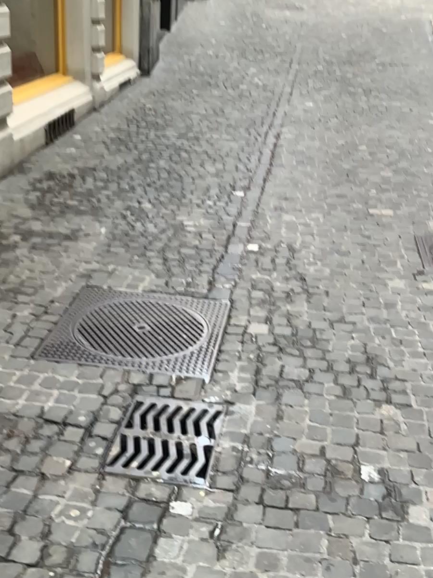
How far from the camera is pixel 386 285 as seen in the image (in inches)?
171

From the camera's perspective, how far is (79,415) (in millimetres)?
3109

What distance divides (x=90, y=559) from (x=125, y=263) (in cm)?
236

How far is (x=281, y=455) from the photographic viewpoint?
290cm

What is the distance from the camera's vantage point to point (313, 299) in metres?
4.17

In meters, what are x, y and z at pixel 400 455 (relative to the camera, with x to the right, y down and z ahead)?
(0.69, 0.62, 2.90)

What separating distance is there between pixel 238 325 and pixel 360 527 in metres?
1.53

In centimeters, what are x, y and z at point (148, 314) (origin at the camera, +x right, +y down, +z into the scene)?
(-35, 13, 395)

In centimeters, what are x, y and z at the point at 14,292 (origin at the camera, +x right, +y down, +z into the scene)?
(-107, 2, 409)

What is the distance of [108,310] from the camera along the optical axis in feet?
13.0

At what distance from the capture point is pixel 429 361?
3575 millimetres

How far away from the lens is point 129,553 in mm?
2388

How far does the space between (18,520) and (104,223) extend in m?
2.68

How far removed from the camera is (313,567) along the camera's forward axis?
2.35m

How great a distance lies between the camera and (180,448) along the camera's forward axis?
9.60 feet
